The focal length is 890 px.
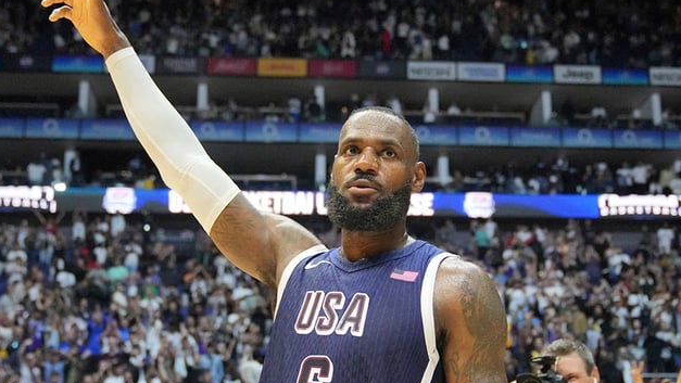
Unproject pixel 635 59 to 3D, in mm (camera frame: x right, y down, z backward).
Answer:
(10124, -4542, -30174)

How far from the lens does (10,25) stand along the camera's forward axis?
29.8 meters

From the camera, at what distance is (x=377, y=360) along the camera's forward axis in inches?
83.6

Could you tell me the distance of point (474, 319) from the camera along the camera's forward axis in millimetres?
2134

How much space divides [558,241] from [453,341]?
21.8 m

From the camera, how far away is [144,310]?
18.0 meters

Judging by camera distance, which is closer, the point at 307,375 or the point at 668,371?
the point at 307,375

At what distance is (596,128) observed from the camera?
1106 inches

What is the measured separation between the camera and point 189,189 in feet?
8.64

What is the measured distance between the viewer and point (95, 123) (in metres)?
27.6

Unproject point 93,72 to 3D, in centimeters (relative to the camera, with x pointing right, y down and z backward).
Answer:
(-785, -381, -2859)

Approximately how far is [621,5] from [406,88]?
9131 millimetres

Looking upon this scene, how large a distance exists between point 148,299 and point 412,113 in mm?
13144

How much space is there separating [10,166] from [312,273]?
29396mm

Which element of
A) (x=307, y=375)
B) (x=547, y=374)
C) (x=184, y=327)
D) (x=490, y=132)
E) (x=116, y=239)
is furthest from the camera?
(x=490, y=132)

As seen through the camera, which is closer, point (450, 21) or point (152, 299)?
point (152, 299)

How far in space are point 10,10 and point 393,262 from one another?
101 feet

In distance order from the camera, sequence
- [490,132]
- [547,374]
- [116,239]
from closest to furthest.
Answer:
[547,374] < [116,239] < [490,132]

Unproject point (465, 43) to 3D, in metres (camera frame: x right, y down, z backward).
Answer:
(4.28, -5.06, -30.34)

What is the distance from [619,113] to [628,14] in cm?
363

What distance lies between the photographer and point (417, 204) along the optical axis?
2529cm

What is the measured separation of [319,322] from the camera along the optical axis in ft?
7.41
